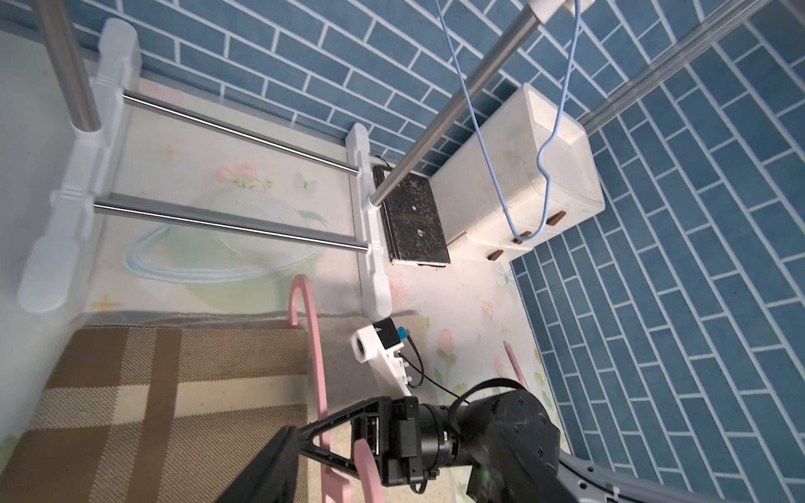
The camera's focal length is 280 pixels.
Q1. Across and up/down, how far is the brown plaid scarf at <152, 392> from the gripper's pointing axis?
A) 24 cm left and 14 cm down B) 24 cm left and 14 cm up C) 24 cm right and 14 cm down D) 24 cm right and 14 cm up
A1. A

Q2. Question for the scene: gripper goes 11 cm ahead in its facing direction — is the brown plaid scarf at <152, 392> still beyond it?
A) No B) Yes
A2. B

